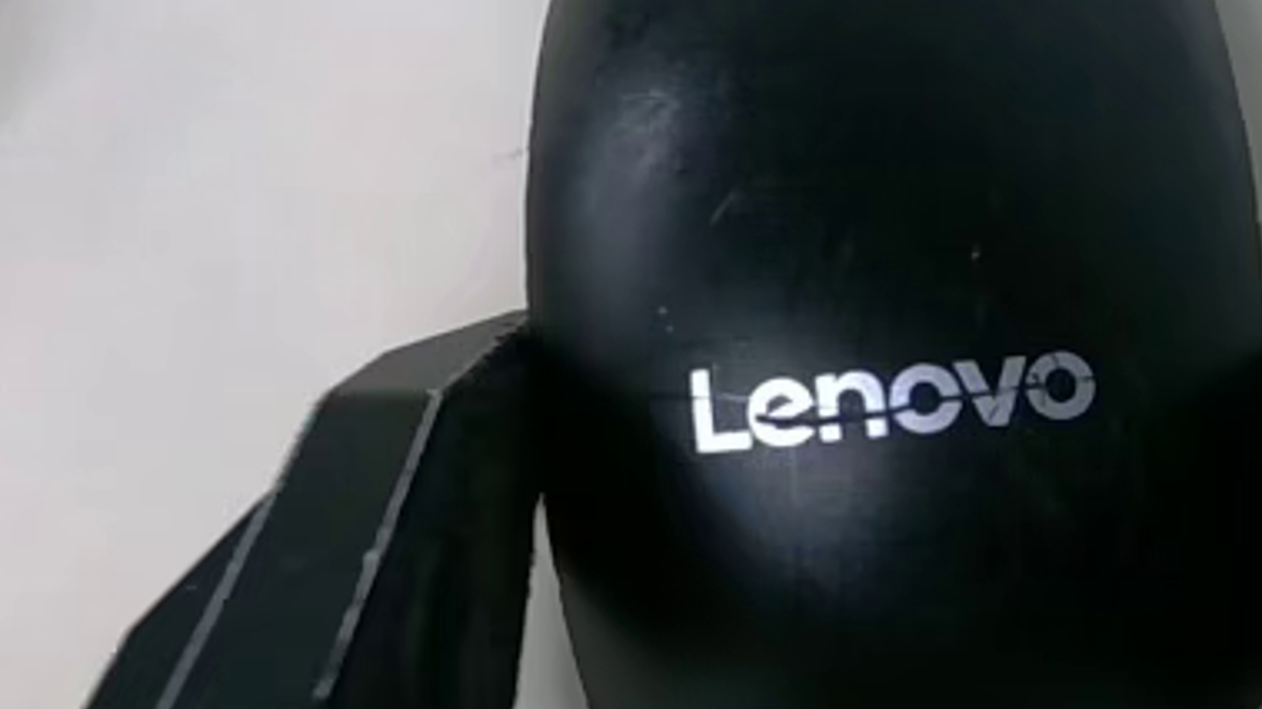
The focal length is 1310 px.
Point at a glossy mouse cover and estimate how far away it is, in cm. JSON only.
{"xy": [894, 231], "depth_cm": 8.7}
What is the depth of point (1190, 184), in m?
0.093
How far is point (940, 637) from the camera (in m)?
0.083
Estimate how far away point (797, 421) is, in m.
0.085
